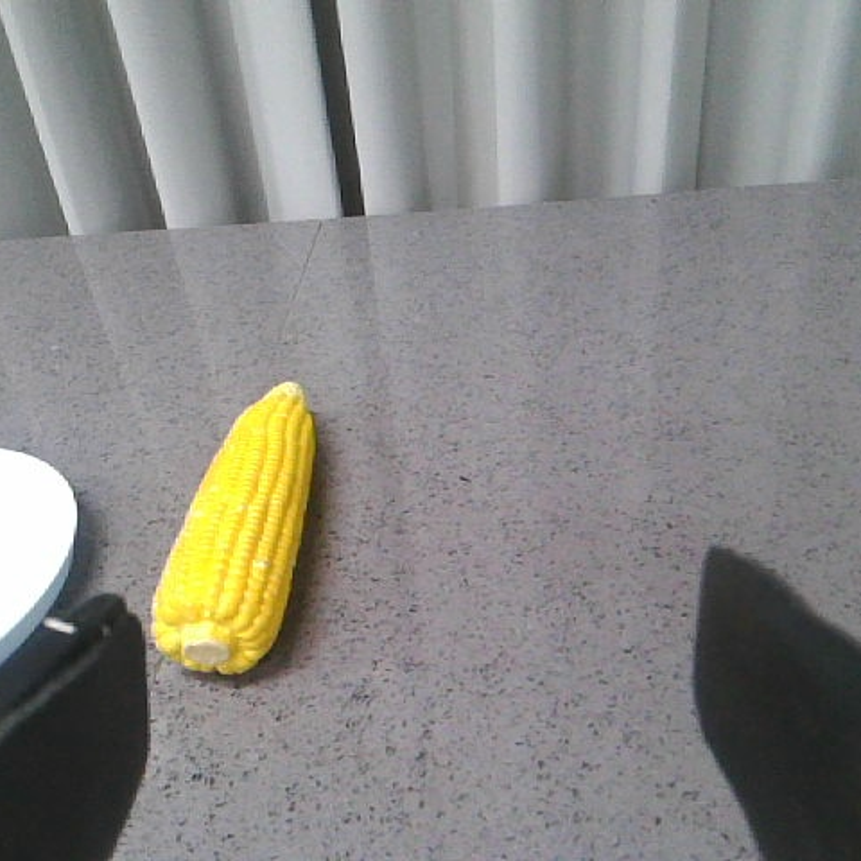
Q1. Would moving the gripper right in the camera's view bring it closer to the corn @ x=225, y=583?
A1. No

Q2. Does the corn @ x=225, y=583 fall inside the right half of the frame?
A2. No

